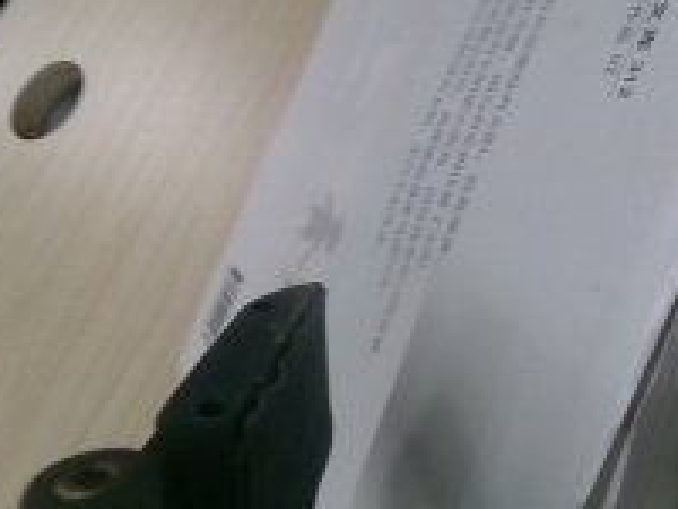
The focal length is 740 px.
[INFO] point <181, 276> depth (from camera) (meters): 0.331
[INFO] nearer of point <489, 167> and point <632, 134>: point <632, 134>
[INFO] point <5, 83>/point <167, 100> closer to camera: point <167, 100>
